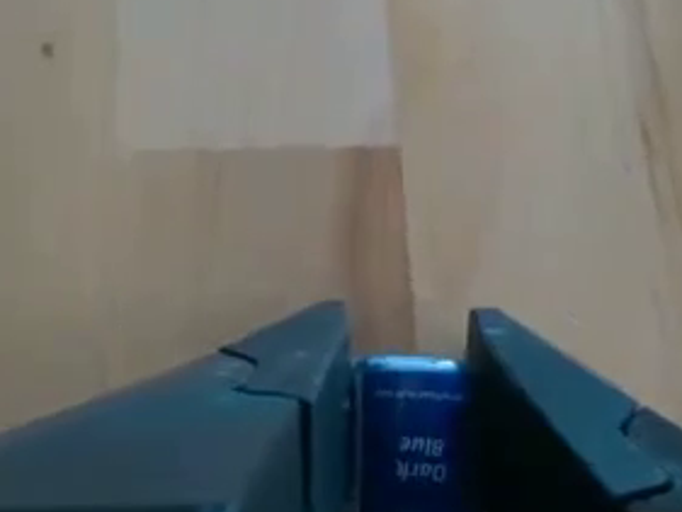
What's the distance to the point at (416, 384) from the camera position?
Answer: 0.092 m.
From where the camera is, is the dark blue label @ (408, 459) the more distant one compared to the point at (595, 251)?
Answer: No.
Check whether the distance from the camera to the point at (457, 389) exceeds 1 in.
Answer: Yes.
